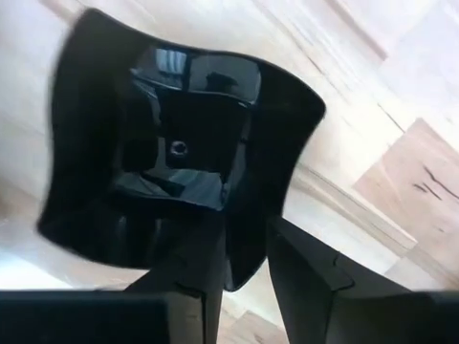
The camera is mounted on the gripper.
Question: How much space is there between your fingertips and the glossy black teardrop-shaped plate at pixel column 185, row 122?
Answer: 5.7 centimeters

